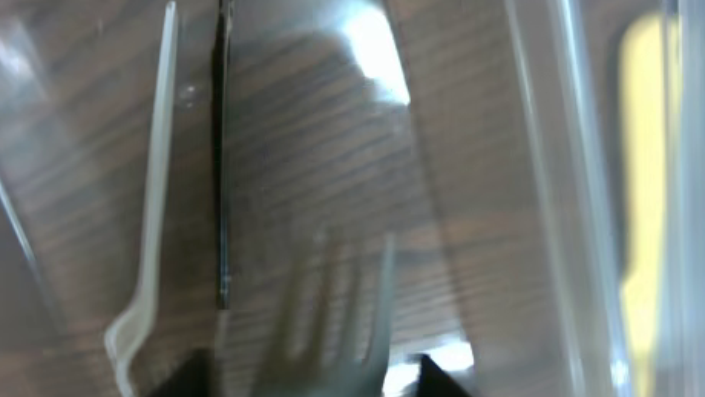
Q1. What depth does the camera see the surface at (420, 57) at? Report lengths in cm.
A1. The depth is 18.2 centimeters.

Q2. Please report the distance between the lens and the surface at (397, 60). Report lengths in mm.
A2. Somewhere near 182 millimeters.

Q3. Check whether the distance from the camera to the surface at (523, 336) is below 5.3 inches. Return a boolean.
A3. False

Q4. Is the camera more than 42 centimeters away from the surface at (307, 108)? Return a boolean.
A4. False

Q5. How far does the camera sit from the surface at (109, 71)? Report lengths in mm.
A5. 174 millimeters, roughly.

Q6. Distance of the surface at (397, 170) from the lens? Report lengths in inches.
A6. I'd estimate 7.6 inches.

